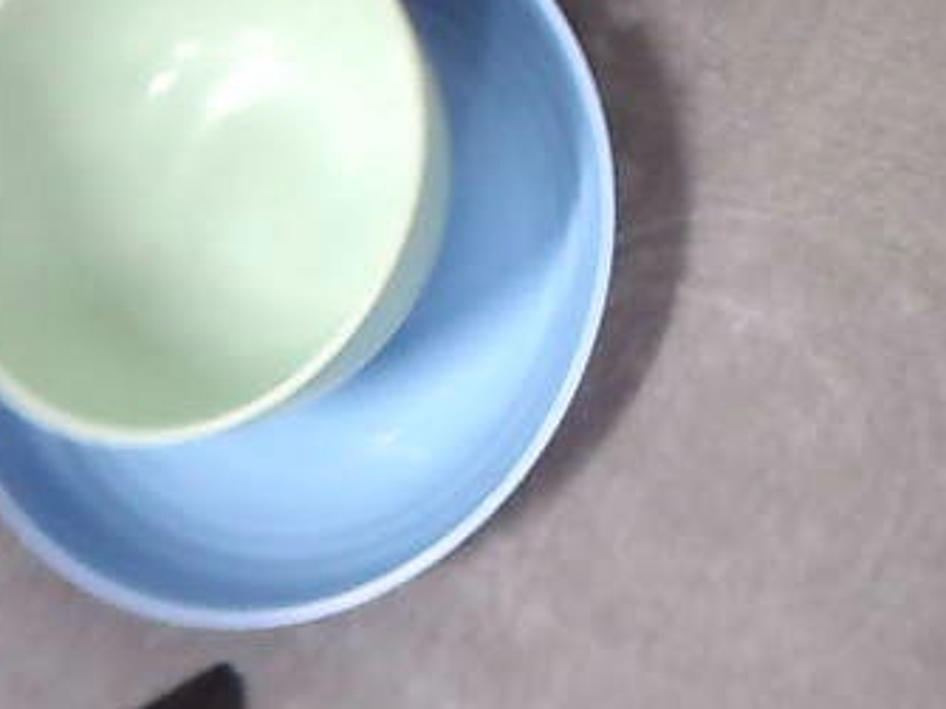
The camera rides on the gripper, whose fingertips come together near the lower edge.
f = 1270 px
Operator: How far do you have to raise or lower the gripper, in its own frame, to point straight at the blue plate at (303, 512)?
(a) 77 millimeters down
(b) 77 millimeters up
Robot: a
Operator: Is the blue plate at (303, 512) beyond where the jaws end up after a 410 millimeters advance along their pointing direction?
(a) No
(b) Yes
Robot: a
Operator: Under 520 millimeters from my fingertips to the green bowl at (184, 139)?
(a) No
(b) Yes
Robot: b
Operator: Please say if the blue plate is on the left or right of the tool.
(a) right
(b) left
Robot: b
